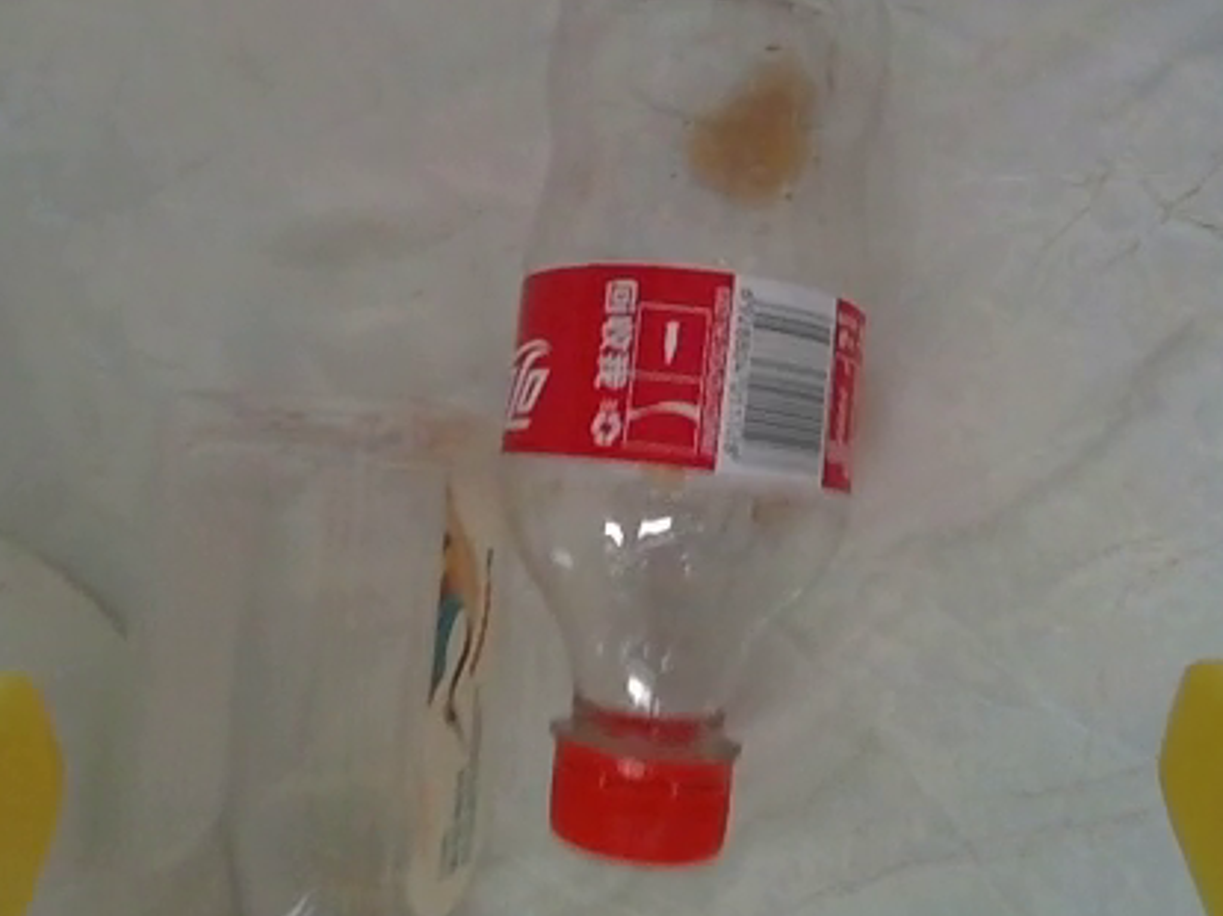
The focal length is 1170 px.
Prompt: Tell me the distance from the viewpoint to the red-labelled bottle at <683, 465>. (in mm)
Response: 178

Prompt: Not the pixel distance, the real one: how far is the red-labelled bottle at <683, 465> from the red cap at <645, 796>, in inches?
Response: 2.2

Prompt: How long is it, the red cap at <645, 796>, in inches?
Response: 1.1

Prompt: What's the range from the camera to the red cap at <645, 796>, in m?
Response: 0.185

